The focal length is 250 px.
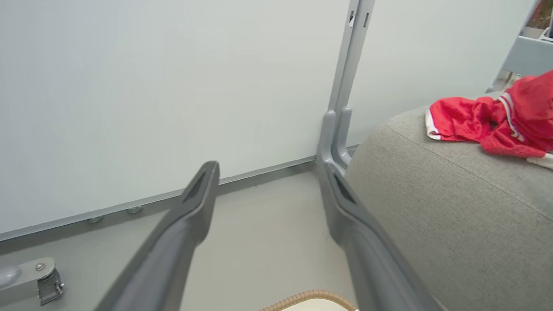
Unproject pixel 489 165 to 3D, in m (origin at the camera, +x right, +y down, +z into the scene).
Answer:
(0.330, 0.015, 0.389)

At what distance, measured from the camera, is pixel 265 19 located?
0.559 m

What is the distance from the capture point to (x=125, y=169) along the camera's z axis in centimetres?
55.8

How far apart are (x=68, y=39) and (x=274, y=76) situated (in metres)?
0.422

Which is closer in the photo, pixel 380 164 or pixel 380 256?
pixel 380 256

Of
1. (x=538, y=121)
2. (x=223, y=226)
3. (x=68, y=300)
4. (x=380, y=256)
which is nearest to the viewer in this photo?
(x=380, y=256)

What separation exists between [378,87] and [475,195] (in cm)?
55.2

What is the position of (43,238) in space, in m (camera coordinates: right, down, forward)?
(-0.591, 0.209, 0.561)

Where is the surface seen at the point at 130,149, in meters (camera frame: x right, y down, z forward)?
(-0.330, -0.014, 0.544)

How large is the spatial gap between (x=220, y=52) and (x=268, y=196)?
0.437 metres

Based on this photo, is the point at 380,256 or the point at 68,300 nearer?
the point at 380,256

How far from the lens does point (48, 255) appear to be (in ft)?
1.733

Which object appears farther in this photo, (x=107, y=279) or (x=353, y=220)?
(x=107, y=279)

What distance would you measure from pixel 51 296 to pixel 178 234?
0.622 m

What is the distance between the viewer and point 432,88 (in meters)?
0.999

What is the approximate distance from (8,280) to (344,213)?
2.194 ft

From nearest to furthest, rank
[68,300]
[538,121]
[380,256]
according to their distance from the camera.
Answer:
[380,256], [538,121], [68,300]

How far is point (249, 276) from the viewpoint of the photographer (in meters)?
0.554

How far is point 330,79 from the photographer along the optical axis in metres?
0.732

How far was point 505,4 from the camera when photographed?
954 mm

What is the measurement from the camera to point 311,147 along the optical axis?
83.3cm

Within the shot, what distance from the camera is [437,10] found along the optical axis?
79.6 centimetres

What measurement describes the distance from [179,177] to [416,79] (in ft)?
2.842
